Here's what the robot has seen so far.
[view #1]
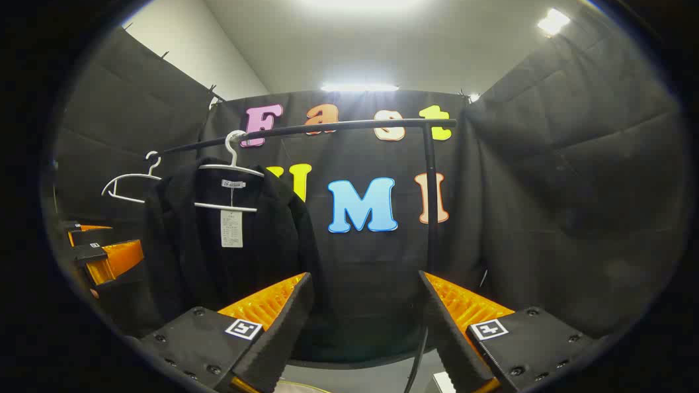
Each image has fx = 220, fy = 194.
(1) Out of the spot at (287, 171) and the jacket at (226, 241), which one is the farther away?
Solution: spot at (287, 171)
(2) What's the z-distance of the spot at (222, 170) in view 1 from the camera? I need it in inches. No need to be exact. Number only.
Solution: 16
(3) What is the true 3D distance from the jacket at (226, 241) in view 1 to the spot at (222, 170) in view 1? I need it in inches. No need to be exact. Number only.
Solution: 7
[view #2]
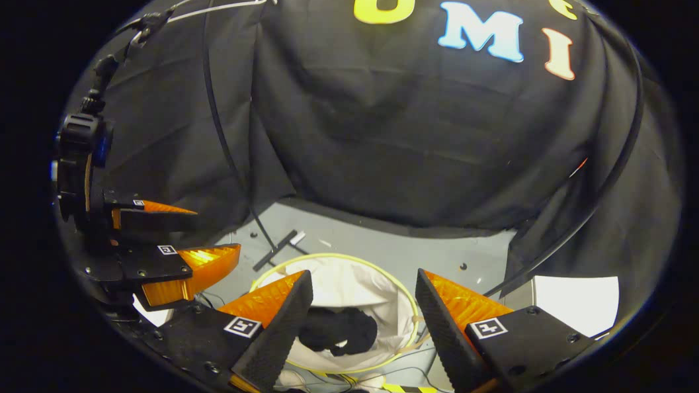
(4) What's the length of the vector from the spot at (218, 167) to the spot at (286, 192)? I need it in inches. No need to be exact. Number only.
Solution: 17
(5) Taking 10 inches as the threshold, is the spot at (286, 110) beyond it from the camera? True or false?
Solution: true
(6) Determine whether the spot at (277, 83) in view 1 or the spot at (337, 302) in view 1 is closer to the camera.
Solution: spot at (337, 302) in view 1
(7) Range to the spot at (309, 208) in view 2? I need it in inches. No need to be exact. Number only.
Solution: 52
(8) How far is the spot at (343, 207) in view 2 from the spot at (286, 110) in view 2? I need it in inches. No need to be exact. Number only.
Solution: 27
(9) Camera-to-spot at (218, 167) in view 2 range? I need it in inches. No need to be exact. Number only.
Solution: 36
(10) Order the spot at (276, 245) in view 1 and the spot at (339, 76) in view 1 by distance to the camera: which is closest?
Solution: spot at (276, 245) in view 1
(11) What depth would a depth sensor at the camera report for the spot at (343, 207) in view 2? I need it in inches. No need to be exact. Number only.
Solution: 48
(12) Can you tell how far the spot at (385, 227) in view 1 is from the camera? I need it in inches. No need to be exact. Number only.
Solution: 41
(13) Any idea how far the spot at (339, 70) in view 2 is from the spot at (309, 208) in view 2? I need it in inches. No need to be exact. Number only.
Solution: 36
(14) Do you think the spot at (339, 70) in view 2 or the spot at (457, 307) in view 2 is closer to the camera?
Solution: spot at (457, 307) in view 2
